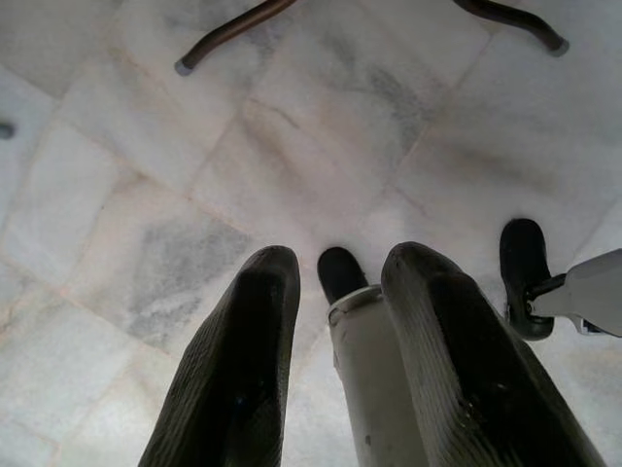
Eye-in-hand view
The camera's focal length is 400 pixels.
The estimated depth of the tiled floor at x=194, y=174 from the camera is 26 inches.
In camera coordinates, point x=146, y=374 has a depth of 27 inches.
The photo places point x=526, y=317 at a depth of 24 inches.
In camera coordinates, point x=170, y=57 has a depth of 26 inches.
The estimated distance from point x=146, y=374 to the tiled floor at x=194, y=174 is 14 inches.
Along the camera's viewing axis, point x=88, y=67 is 27 inches out.
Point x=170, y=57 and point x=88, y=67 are 6 inches apart.
